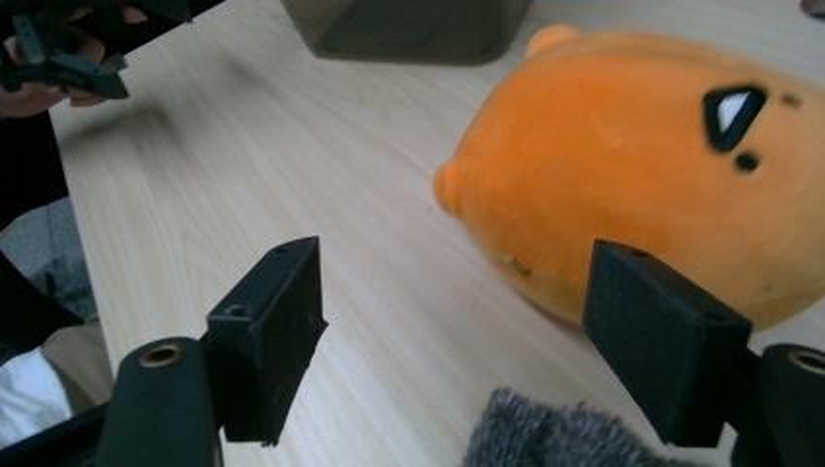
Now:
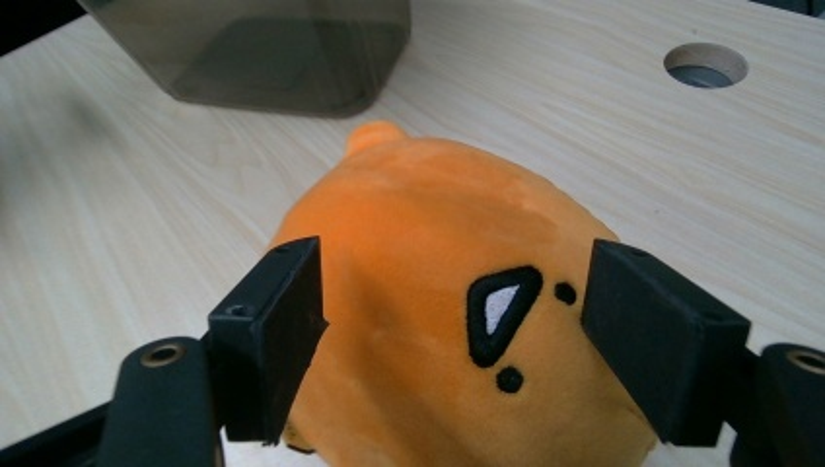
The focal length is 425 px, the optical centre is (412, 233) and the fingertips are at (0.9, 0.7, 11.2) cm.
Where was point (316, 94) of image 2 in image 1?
[449, 46]
